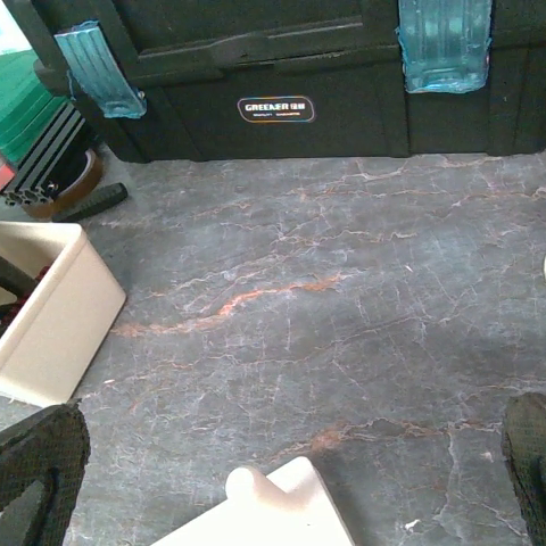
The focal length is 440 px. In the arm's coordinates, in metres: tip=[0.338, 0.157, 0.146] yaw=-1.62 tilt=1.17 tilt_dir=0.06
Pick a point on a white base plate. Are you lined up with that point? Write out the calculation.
White base plate: at (279, 510)
Where the gripper would land if lowered vertically: (363, 532)
Error right in the picture ≈ -0.029 m
Error up in the picture ≈ 0.004 m
Picture right, in the arm's axes = (cos(yaw), sin(yaw)) = (cos(-1.62), sin(-1.62)) = (-0.049, -0.999)
Picture up, in the arm's axes = (-sin(yaw), cos(yaw)) = (0.999, -0.049)
Move = error right × picture right + error up × picture up = -0.029 × (-0.049, -0.999) + 0.004 × (0.999, -0.049) = (0.005, 0.029) m
Target = tip + move = (0.338, 0.157) + (0.005, 0.029) = (0.343, 0.186) m
Distance to move = √(0.005² + 0.029²) = 0.029 m
Lined up (within 0.02 m)? 0.029 ≥ 0.02, so no
